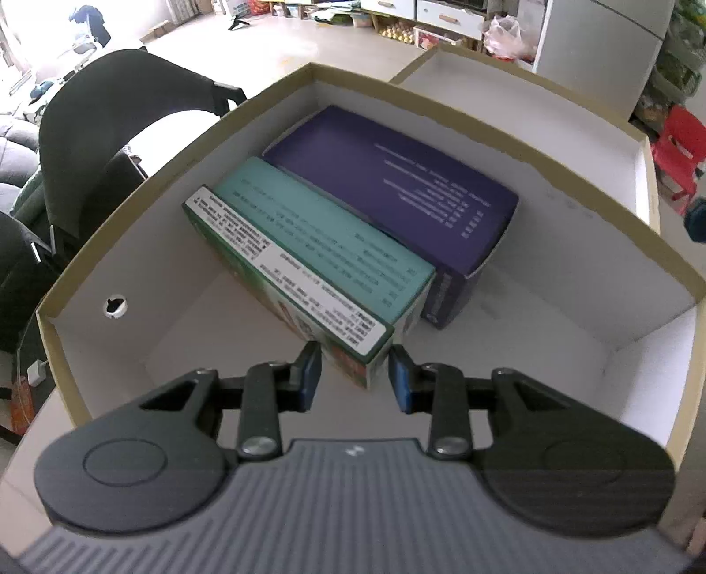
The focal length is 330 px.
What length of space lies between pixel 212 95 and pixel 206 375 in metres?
0.763

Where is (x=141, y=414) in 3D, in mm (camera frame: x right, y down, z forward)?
(-51, 33, 60)

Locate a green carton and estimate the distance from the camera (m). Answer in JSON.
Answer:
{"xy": [283, 283], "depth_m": 0.149}

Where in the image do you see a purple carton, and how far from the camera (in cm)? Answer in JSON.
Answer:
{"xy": [397, 177], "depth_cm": 17.8}

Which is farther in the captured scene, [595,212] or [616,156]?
[616,156]

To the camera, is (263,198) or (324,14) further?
(324,14)

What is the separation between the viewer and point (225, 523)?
3.6cm

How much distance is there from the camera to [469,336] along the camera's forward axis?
215 millimetres

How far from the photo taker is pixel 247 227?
0.544ft

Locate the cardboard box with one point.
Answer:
[653, 247]

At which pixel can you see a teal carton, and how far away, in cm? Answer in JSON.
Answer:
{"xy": [327, 239], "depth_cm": 17.0}

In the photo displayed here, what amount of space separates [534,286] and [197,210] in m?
0.229

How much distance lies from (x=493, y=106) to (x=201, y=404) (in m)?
0.392

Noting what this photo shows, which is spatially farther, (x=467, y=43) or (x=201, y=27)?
(x=201, y=27)

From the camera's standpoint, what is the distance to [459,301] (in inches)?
6.95

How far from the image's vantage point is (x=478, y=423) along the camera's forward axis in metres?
0.193

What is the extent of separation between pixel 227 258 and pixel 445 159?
5.74 inches

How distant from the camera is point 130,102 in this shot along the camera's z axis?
547 millimetres

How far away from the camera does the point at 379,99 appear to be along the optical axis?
0.605 ft

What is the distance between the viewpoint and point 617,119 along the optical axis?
10.73 inches

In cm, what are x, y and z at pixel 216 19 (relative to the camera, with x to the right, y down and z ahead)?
(-157.3, -289.4, 263.1)
